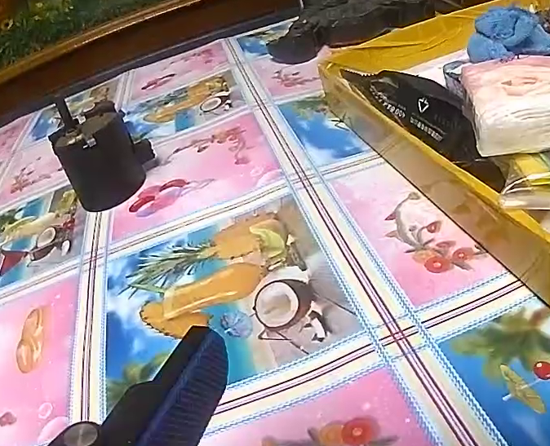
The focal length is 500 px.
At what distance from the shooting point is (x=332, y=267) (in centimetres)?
25.0

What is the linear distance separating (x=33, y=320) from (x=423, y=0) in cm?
49.0

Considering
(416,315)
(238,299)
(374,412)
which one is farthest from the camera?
(238,299)

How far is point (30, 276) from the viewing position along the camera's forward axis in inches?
12.77

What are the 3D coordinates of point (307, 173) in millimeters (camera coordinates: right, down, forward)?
(21, -32, 327)

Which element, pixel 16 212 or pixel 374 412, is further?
pixel 16 212

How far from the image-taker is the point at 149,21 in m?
1.21

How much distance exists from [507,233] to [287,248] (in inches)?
4.69

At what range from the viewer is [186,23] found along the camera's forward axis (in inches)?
48.67

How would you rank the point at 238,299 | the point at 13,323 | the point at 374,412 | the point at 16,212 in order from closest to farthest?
the point at 374,412 < the point at 238,299 < the point at 13,323 < the point at 16,212

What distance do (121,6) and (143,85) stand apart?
81.6 centimetres

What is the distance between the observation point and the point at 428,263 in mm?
233

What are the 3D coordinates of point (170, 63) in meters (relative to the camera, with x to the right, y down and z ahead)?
(-0.149, -0.210, 0.651)

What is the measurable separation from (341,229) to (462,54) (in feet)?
0.76

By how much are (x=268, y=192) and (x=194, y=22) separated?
3.500 ft

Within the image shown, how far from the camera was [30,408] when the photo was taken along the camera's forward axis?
227mm

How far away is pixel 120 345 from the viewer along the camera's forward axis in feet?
0.81

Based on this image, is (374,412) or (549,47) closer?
(374,412)

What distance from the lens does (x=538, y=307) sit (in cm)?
19.0

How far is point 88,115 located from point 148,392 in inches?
13.02

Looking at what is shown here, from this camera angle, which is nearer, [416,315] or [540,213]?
[540,213]

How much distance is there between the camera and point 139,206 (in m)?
0.35

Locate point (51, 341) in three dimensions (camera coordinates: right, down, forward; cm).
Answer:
(-13.0, 6.7, 26.4)
